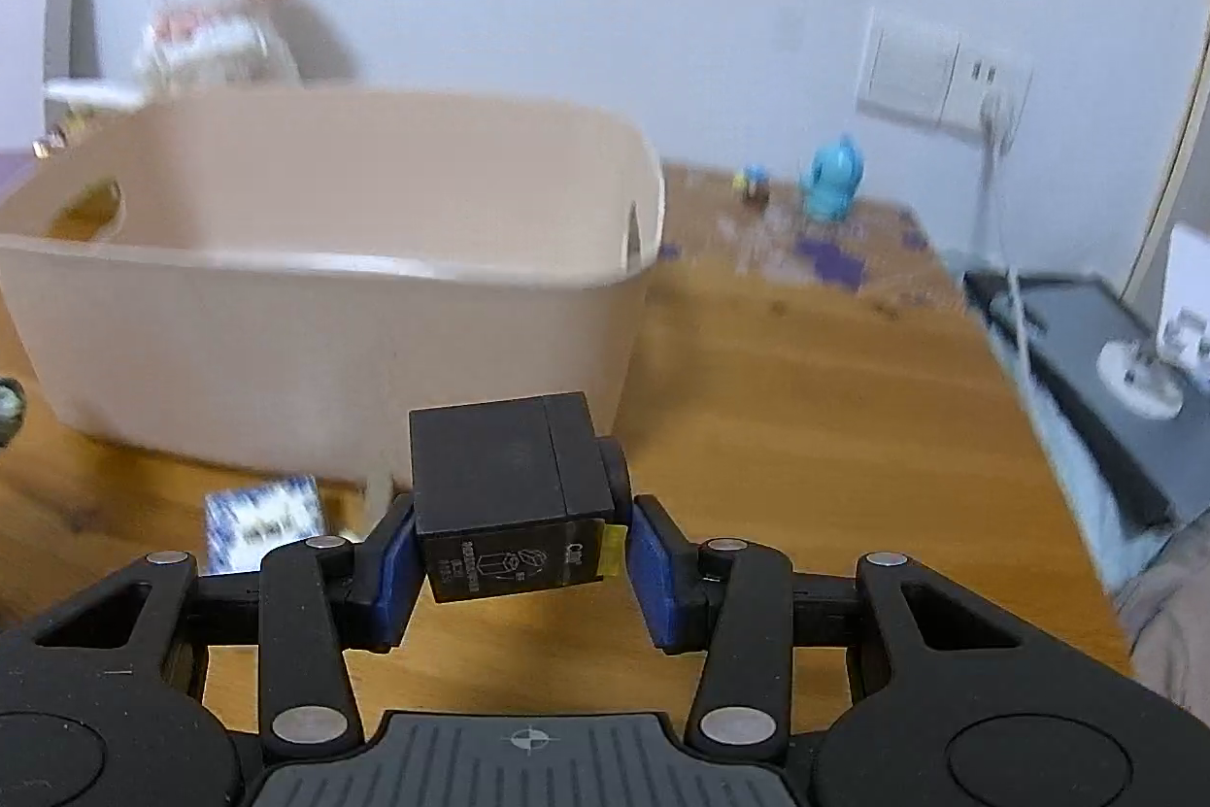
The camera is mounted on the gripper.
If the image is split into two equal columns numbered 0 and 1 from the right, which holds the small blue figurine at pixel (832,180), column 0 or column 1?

column 0

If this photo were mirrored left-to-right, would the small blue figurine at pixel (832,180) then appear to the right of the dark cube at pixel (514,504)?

no

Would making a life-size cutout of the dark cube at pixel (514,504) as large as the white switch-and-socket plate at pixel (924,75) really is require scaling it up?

yes

